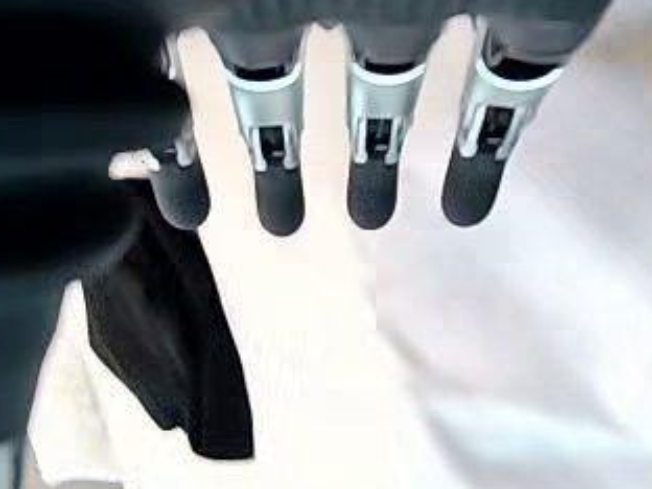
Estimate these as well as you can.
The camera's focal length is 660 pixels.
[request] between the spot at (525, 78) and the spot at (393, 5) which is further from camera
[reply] The more distant is the spot at (525, 78).
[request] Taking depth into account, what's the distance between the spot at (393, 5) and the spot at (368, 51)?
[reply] Estimated: 4.1 cm.
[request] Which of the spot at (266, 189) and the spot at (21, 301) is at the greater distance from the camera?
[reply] The spot at (266, 189) is the farther one.
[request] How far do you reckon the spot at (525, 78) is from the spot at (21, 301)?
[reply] 9.4 cm
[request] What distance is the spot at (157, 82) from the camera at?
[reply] 6.7 cm.
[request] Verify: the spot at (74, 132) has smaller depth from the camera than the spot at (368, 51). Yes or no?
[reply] yes
